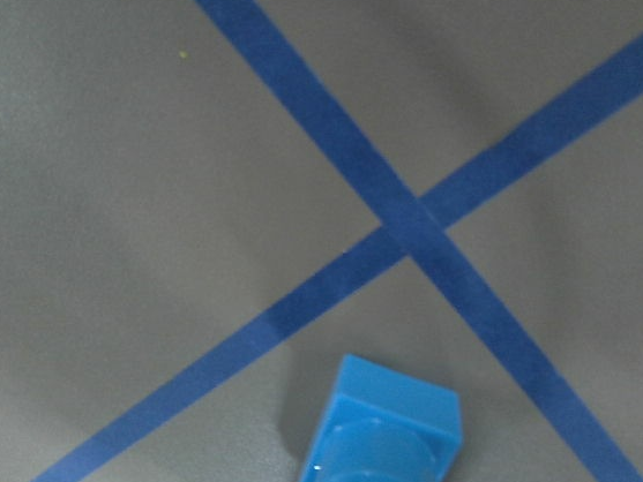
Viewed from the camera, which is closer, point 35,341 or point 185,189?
point 185,189

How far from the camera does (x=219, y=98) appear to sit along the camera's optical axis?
0.122m

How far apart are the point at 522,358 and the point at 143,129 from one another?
10.9 centimetres

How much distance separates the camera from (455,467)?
0.151 meters

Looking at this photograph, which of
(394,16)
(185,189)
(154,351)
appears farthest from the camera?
(154,351)

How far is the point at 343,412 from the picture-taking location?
13.2 cm

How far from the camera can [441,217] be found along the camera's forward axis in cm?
12.5

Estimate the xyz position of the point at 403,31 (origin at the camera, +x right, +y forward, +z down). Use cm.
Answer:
(1.7, 11.1, -4.3)

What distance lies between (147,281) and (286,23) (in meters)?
0.076

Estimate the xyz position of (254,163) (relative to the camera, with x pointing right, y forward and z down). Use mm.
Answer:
(-16, 127, -18)

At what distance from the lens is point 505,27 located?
0.354 ft

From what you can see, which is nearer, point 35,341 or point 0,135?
point 0,135

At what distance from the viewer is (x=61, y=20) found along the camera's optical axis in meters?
0.121

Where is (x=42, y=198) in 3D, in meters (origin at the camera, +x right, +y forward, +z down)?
(-0.074, 0.140, -0.011)

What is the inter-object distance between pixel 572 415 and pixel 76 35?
0.500 feet

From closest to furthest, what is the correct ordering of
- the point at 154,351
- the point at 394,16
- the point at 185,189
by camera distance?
the point at 394,16 → the point at 185,189 → the point at 154,351

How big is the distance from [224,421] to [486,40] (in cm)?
12.3

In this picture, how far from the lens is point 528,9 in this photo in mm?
106

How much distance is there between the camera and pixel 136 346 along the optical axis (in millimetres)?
153

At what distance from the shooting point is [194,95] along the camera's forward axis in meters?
0.123

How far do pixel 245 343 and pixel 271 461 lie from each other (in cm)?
4.2

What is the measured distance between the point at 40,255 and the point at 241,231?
6.0 cm

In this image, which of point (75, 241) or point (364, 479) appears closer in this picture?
point (364, 479)
